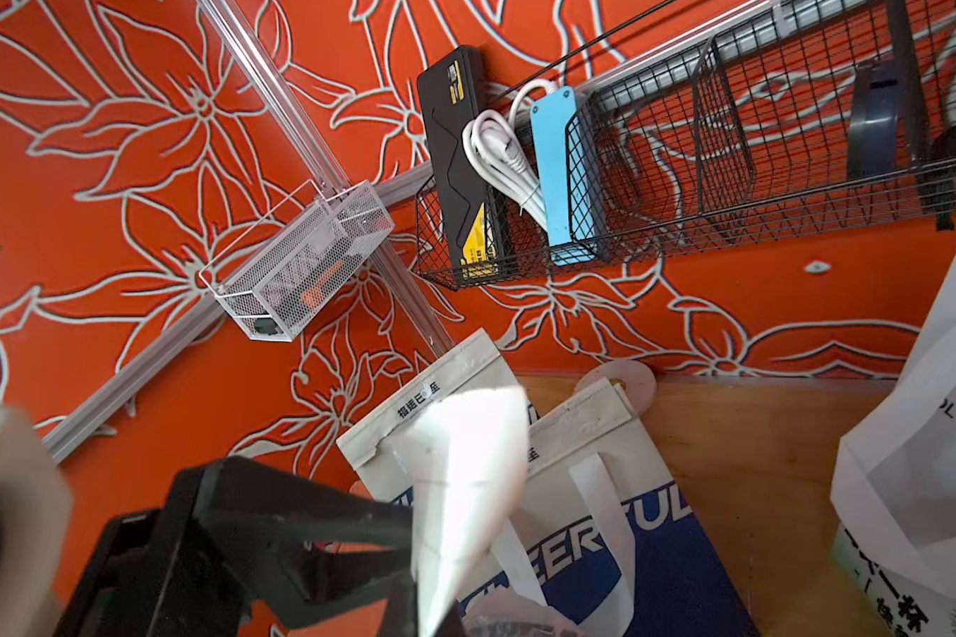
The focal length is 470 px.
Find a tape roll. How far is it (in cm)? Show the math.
Pixel: (645, 389)
Edges: (589, 371), (655, 394)
Size in pixels = sqrt((655 - 589)**2 + (394 - 371)**2) = 70 px
Physical size ~ 10.4 cm
Distance = focal length * physical size / size in pixels = 470 * 10.4 / 70 = 69.8 cm
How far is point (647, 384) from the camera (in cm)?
67.7
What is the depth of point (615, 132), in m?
0.524
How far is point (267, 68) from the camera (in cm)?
77.3
